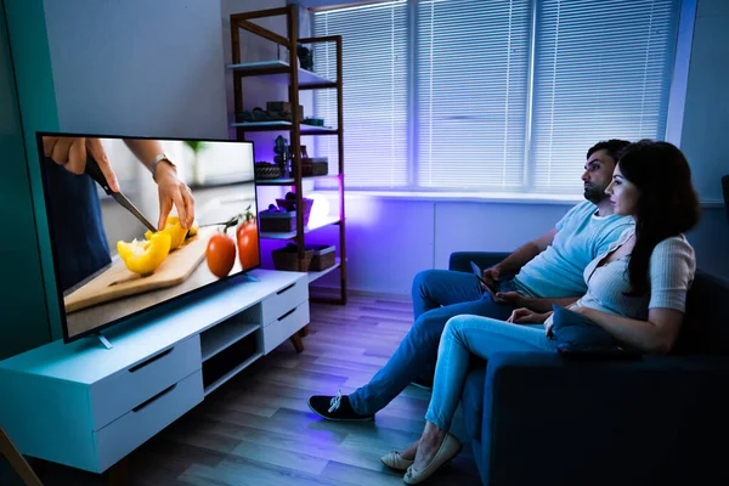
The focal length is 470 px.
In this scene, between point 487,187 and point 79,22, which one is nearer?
point 79,22

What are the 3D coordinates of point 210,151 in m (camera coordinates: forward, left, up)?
(2.22, 0.73, 0.43)

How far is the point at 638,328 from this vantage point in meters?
1.29

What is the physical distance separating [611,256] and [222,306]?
1578 millimetres

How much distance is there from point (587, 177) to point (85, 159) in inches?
75.5

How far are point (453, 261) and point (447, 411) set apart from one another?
1.11 m

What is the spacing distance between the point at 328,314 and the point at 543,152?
191 cm

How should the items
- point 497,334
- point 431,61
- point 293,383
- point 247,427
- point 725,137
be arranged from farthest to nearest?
point 431,61, point 725,137, point 293,383, point 247,427, point 497,334

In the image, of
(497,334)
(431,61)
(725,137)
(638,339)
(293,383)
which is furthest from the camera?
(431,61)

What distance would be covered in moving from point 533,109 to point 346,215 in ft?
5.14

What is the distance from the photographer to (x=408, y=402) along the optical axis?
215 centimetres

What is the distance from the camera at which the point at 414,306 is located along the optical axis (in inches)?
95.9

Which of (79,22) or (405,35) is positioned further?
(405,35)

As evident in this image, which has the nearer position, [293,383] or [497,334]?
[497,334]

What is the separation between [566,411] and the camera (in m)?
1.27

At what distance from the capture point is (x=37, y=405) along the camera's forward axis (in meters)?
1.49

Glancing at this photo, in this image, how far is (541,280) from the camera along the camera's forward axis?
2.02 meters

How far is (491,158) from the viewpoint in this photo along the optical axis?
3.44 m

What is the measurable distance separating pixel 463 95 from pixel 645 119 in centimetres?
121

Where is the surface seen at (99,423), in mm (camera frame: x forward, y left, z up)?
(1439, 813, -552)

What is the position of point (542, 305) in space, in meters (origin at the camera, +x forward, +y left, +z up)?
(1.88, -0.71, -0.25)

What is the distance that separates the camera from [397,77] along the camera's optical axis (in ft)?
11.6

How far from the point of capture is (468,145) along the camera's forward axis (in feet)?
11.4
